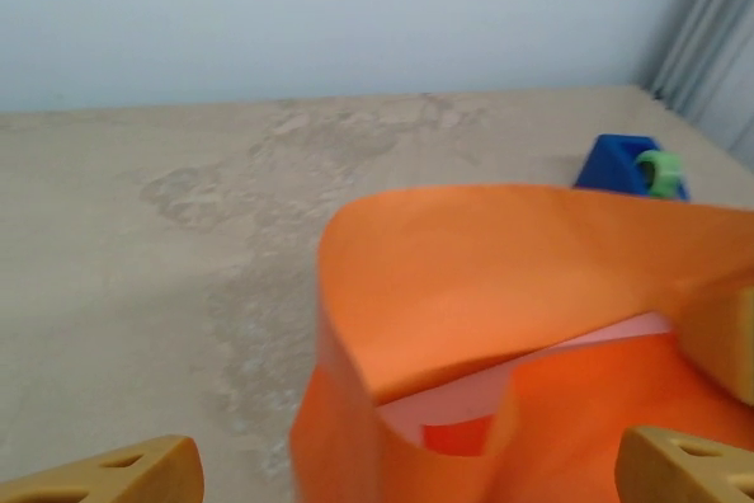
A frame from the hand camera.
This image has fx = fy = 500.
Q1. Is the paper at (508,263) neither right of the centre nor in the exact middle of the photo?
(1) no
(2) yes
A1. 1

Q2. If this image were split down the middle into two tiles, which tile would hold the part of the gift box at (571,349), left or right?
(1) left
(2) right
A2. 2

